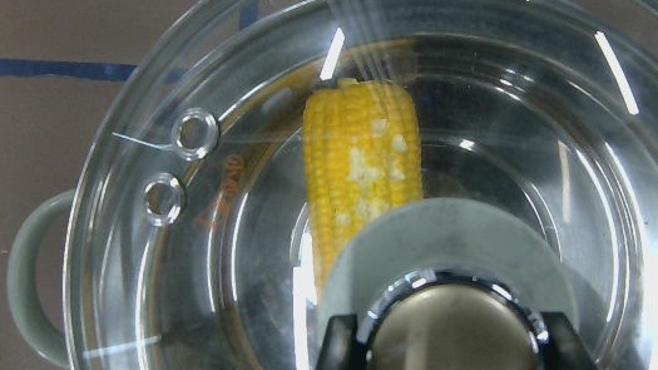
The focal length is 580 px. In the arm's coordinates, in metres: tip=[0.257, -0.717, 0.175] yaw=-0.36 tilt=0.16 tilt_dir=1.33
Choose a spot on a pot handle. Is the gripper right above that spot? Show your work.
Pot handle: pixel (45, 339)
Where the gripper would land: (446, 345)
Gap right in the picture ≈ -0.145 m
Gap up in the picture ≈ -0.011 m
Picture right, in the arm's axes = (cos(yaw), sin(yaw)) = (cos(-0.36), sin(-0.36)) = (0.936, -0.352)
Picture up, in the arm's axes = (-sin(yaw), cos(yaw)) = (0.352, 0.936)
Move = gap right × picture right + gap up × picture up = -0.145 × (0.936, -0.352) + (-0.011) × (0.352, 0.936) = (-0.140, 0.041) m
Goal = tip + move = (0.257, -0.717) + (-0.140, 0.041) = (0.117, -0.676) m
Distance to move = √((-0.140)² + 0.041²) = 0.146 m
Lined up (within 0.02 m)? 0.146 ≥ 0.02, so no
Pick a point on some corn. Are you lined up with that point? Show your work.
Corn: pixel (360, 126)
Where the gripper would land: (446, 345)
Gap right in the picture ≈ -0.029 m
Gap up in the picture ≈ 0.066 m
Picture right, in the arm's axes = (cos(yaw), sin(yaw)) = (cos(-0.36), sin(-0.36)) = (0.936, -0.352)
Picture up, in the arm's axes = (-sin(yaw), cos(yaw)) = (0.352, 0.936)
Move = gap right × picture right + gap up × picture up = -0.029 × (0.936, -0.352) + 0.066 × (0.352, 0.936) = (-0.004, 0.072) m
Goal = tip + move = (0.257, -0.717) + (-0.004, 0.072) = (0.253, -0.645) m
Distance to move = √((-0.004)² + 0.072²) = 0.072 m
Lined up (within 0.02 m)? 0.072 ≥ 0.02, so no
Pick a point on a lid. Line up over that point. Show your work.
Lid: pixel (522, 35)
Where the gripper would land: (446, 345)
Gap right in the picture ≈ 0.031 m
Gap up in the picture ≈ 0.095 m
Picture right, in the arm's axes = (cos(yaw), sin(yaw)) = (cos(-0.36), sin(-0.36)) = (0.936, -0.352)
Picture up, in the arm's axes = (-sin(yaw), cos(yaw)) = (0.352, 0.936)
Move = gap right × picture right + gap up × picture up = 0.031 × (0.936, -0.352) + 0.095 × (0.352, 0.936) = (0.062, 0.078) m
Goal = tip + move = (0.257, -0.717) + (0.062, 0.078) = (0.319, -0.639) m
Distance to move = √(0.062² + 0.078²) = 0.100 m
Already lined up (within 0.02 m)? 0.100 ≥ 0.02, so no
